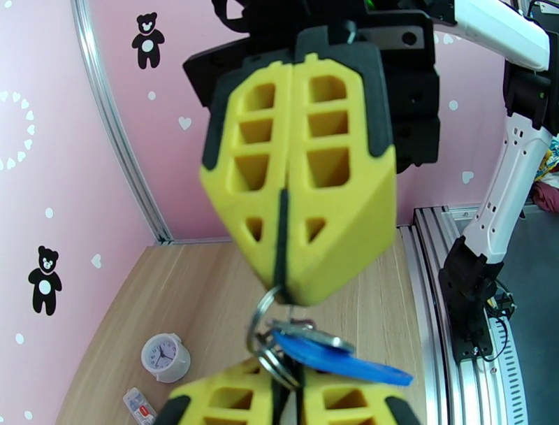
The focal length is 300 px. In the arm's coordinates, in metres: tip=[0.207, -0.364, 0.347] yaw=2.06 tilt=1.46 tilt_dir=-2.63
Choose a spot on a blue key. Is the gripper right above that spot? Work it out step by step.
Blue key: at (338, 358)
Where the gripper would land: (293, 362)
Offset right in the picture ≈ 0.016 m
Offset up in the picture ≈ -0.013 m
Picture right, in the arm's axes = (cos(yaw), sin(yaw)) = (cos(2.06), sin(2.06)) = (-0.470, 0.883)
Picture up, in the arm's axes = (-sin(yaw), cos(yaw)) = (-0.883, -0.470)
Move = offset right · picture right + offset up · picture up = 0.016 · (-0.470, 0.883) + (-0.013) · (-0.883, -0.470) = (0.004, 0.020) m
New position = tip + move = (0.207, -0.364) + (0.004, 0.020) = (0.211, -0.344) m
Distance to move = √(0.004² + 0.020²) = 0.02040 m
Lined up (within 0.02 m)? 0.02040 ≥ 0.02, so no
